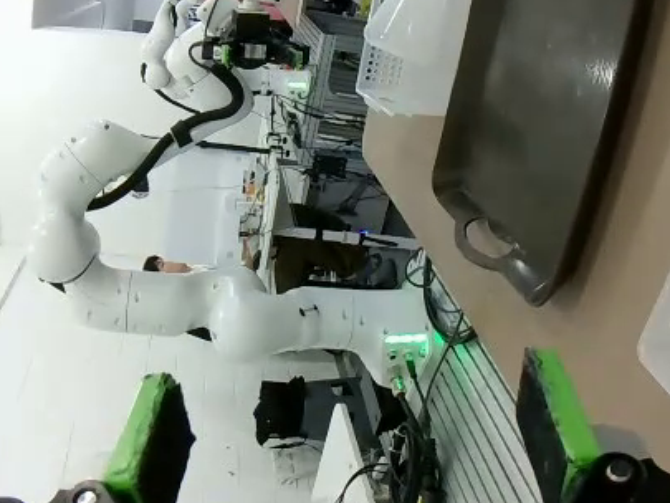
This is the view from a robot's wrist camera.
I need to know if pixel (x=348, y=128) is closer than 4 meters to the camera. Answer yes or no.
yes
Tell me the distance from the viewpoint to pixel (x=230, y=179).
roughly 3.95 meters
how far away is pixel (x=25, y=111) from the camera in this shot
roughly 3.66 meters
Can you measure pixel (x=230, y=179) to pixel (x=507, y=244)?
roughly 3.53 meters
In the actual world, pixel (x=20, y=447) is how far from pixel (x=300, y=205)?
roughly 2.03 meters
